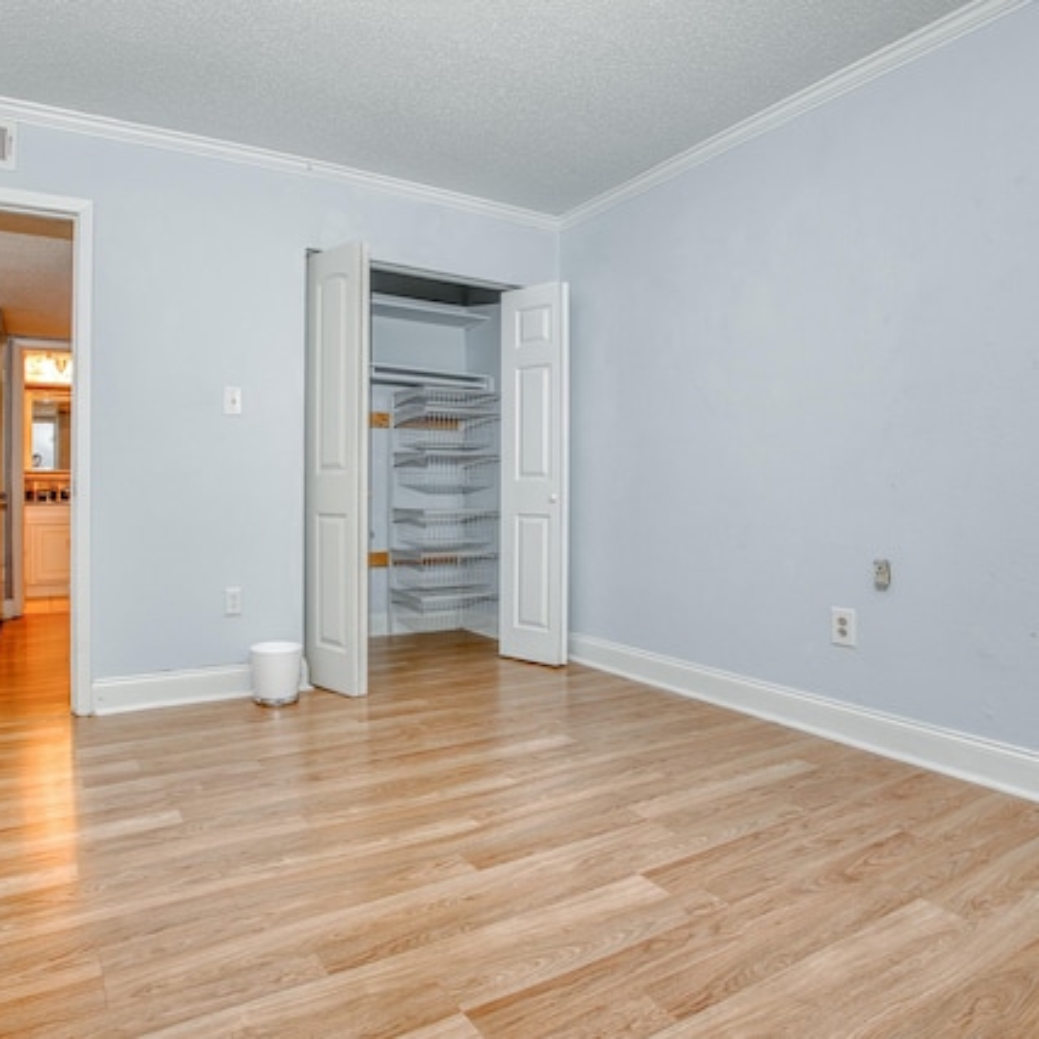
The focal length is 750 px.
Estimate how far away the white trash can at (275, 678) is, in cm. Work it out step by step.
Endpoints: (275, 641), (275, 707)
Real size ≈ 28.5 cm
Apparent size = 707 - 641 = 66 px
Depth = focal length × real size / apparent size = 750 × 28.5 / 66 = 323.9 cm
